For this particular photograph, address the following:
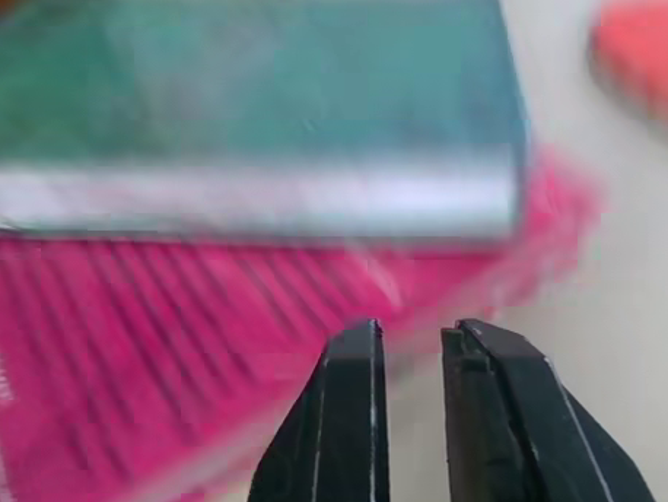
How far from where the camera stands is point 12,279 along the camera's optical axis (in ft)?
0.608

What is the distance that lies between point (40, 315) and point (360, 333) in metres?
0.128

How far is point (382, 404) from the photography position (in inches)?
2.71

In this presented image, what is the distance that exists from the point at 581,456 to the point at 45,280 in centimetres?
17.1

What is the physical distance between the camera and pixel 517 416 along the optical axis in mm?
65

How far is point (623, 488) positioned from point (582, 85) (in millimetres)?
253

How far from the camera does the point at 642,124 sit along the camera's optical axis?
250 mm

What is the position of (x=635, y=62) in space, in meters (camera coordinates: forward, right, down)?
(0.264, 0.140, -0.088)

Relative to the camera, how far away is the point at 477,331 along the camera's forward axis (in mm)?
84

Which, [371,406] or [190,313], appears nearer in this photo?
[371,406]

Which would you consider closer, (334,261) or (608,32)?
(334,261)

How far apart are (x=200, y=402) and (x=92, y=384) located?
3.1cm

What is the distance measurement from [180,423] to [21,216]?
10.0 centimetres

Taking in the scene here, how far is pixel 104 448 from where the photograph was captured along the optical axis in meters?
0.142

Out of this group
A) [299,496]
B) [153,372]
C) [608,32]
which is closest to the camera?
[299,496]

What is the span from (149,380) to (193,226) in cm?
5.4

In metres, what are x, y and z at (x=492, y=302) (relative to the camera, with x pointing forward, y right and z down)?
(0.175, 0.049, 0.016)

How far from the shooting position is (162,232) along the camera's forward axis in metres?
0.190

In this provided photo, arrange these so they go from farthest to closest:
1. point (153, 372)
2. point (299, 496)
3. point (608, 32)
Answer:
point (608, 32) → point (153, 372) → point (299, 496)

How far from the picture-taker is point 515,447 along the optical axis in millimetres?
62

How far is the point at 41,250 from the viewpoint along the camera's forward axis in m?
0.194

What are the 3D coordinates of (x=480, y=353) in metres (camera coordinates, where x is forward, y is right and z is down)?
(0.077, 0.020, 0.014)
